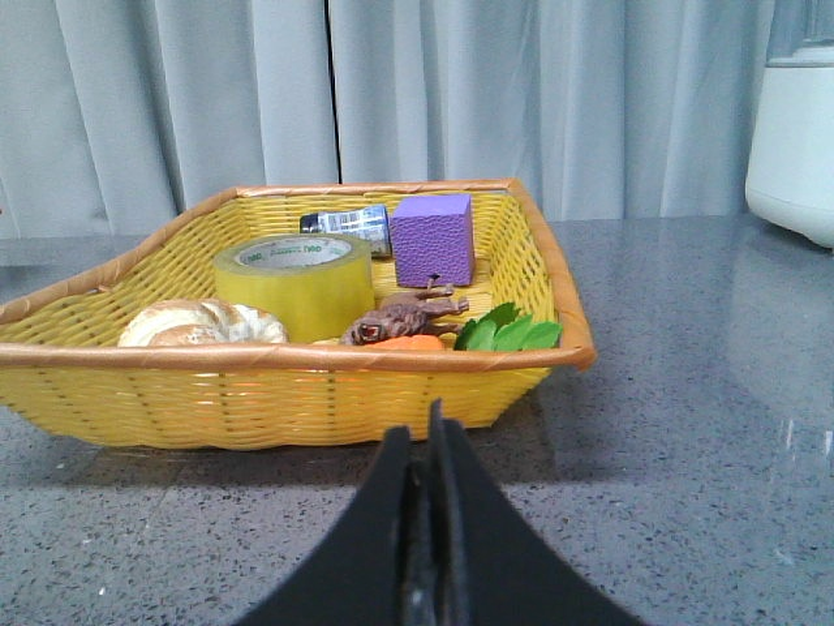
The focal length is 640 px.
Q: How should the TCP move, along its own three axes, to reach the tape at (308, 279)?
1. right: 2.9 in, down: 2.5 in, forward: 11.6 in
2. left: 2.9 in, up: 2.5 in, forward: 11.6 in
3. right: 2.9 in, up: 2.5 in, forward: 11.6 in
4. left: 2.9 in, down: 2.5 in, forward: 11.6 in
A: 4
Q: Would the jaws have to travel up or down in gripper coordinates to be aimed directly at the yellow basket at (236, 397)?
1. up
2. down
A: 2
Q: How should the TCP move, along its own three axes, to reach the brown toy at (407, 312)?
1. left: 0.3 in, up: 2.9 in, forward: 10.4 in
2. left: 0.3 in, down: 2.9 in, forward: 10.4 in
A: 2
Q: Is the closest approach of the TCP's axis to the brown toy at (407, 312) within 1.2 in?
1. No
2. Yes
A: 1
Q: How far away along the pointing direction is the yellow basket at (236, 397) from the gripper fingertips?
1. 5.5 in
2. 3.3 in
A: 1
